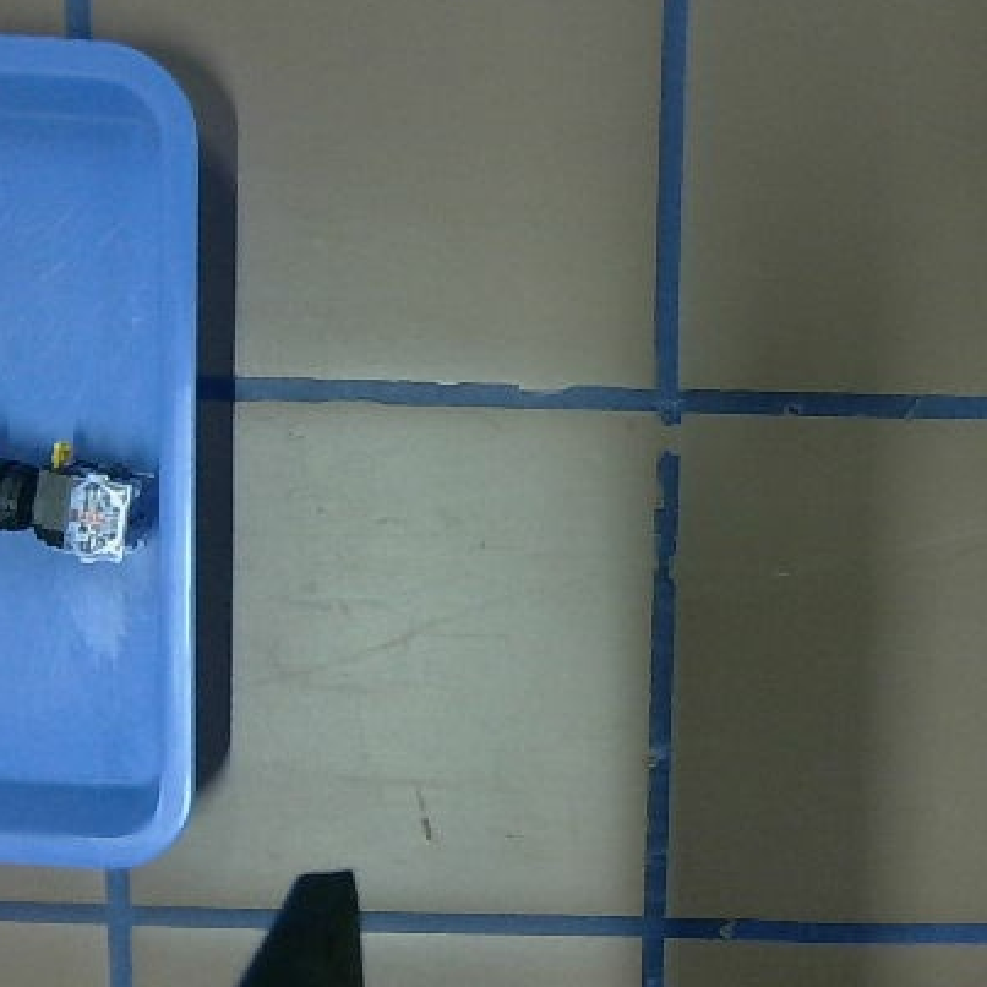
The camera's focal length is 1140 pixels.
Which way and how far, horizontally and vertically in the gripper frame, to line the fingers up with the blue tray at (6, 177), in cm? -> Left by 26 centimeters, then up by 15 centimeters
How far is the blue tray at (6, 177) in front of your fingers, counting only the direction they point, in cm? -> 31 centimeters
